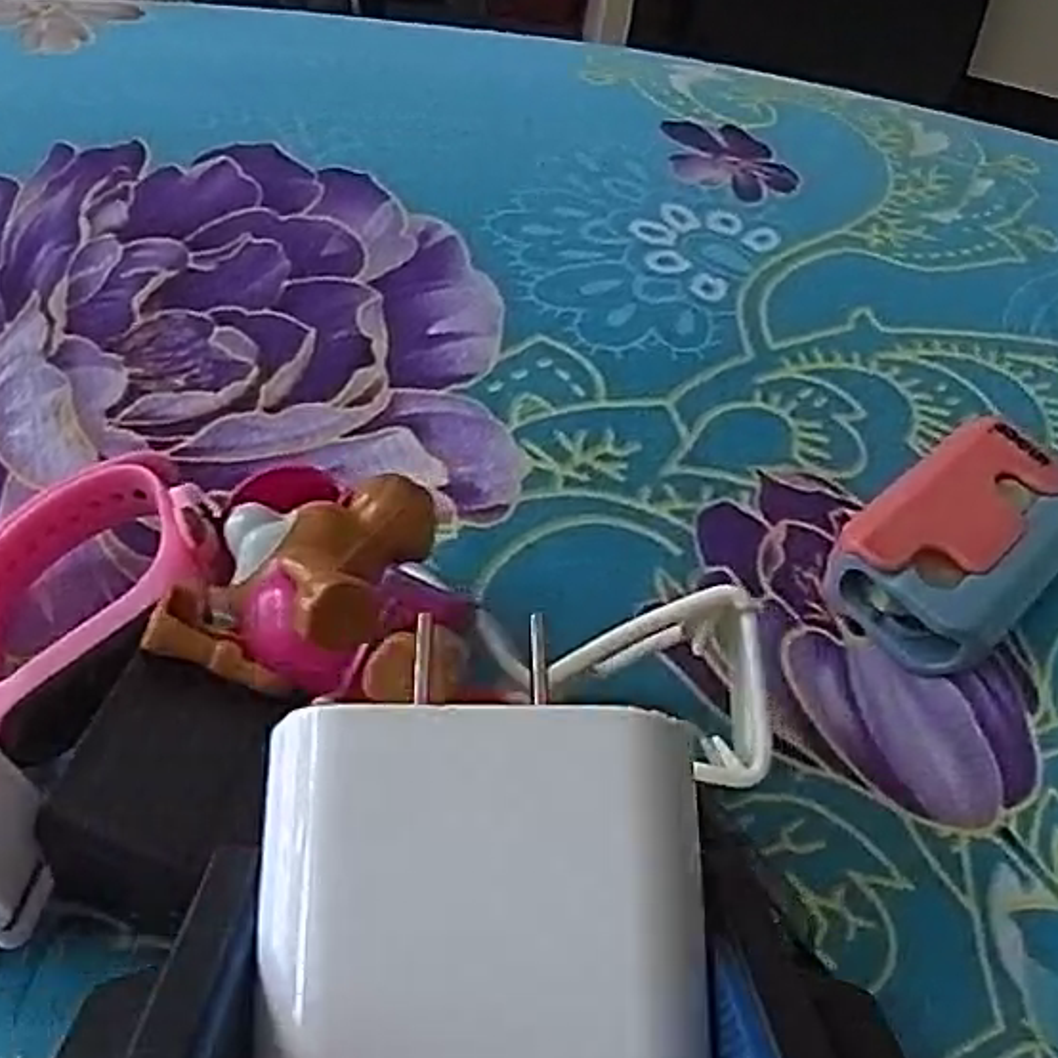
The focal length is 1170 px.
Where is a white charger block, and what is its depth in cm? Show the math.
Location: (482, 969)
Edge pixels: (258, 929), (701, 929)
Apparent span = 701 - 258 = 443 px
Actual span ≈ 3.8 cm
Depth = focal length × actual span / apparent span = 1170 × 3.8 / 443 = 10.0 cm
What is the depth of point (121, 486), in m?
0.23
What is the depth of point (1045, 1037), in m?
0.18
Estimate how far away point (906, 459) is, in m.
0.28
